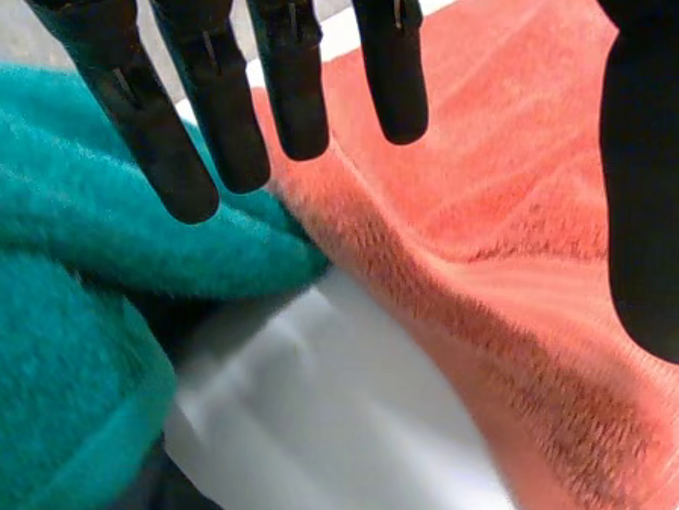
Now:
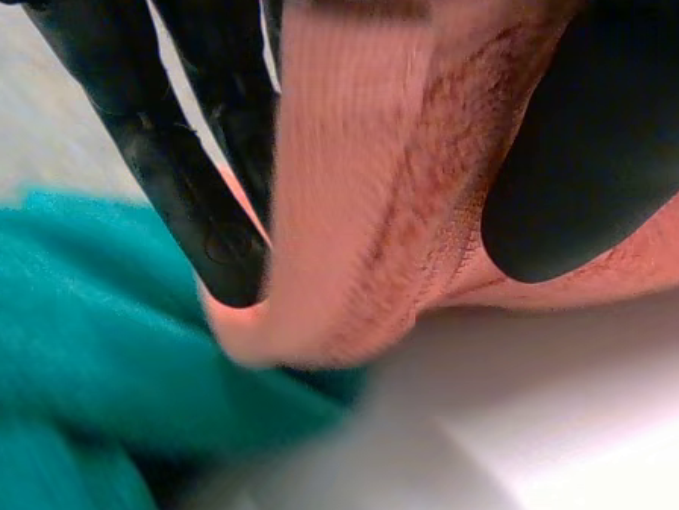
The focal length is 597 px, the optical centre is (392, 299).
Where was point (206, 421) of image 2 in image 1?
[202, 267]
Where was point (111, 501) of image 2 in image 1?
[124, 331]
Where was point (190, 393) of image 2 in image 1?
[184, 242]
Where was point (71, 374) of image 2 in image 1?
[71, 217]
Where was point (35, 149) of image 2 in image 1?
out of view
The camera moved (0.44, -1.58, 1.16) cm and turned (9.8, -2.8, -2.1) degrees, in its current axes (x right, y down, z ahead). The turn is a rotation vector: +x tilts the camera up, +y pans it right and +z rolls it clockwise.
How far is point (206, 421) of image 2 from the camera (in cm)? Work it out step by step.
Same point in image 1: (202, 267)
Lens distortion: small
With the camera's turn undone = (202, 267) rotated by (-9.8, 2.8, 2.1) degrees = (232, 363)
Parallax in y = 363 - 421 = -58 px
Pixels from centre = 363 - 299 = 64 px
Depth = (focal length × move down - pixels from centre × move ahead) / parallax = (597 × (-1.58) - 64 × 1.16) / (-58) = (-943.26 - 74.24) / (-58) = -1017.5 / (-58) = 17.5 cm
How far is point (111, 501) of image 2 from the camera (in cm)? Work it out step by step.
Same point in image 1: (124, 331)
Lens distortion: small
With the camera's turn undone = (124, 331) rotated by (-9.8, 2.8, 2.1) degrees = (150, 424)
Parallax in y = 424 - 501 = -77 px
Pixels from centre = 424 - 299 = 125 px
Depth = (focal length × move down - pixels from centre × move ahead) / parallax = (597 × (-1.58) - 125 × 1.16) / (-77) = (-943.26 - 145) / (-77) = -1088.26 / (-77) = 14.1 cm
